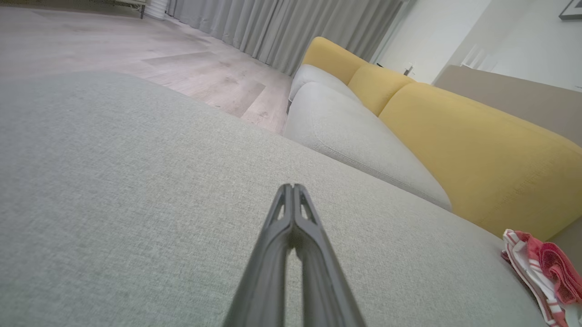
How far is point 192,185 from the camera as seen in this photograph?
207mm

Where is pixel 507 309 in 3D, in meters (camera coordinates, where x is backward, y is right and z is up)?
(-0.270, 0.282, -0.178)

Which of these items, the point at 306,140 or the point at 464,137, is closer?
the point at 306,140

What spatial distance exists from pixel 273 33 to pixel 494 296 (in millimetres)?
3703

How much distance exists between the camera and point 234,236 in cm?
18.3

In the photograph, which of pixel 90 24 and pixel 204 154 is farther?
pixel 90 24

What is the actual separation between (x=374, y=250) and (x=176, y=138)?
25.8cm

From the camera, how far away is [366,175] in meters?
0.45

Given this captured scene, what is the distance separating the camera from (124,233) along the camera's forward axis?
0.15m

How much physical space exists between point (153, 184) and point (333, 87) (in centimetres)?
163.4

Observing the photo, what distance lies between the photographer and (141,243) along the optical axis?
149mm

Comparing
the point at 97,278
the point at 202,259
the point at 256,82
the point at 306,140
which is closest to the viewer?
the point at 97,278

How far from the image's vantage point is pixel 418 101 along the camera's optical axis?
125.2 centimetres

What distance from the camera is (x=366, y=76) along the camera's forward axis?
215.3cm

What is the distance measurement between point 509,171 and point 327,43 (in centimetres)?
243.2

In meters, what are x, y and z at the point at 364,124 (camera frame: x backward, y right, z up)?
(-0.904, 0.301, 0.198)

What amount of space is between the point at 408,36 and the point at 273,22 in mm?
1842

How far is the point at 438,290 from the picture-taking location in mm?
238

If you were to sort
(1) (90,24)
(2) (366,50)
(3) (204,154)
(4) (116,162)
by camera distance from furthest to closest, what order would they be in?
(2) (366,50)
(1) (90,24)
(3) (204,154)
(4) (116,162)

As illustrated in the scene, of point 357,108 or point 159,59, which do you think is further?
point 159,59

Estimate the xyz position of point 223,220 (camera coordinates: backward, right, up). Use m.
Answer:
(-0.191, -0.057, -0.041)

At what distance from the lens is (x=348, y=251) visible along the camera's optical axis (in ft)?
0.74

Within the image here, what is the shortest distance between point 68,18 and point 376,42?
11.209 ft
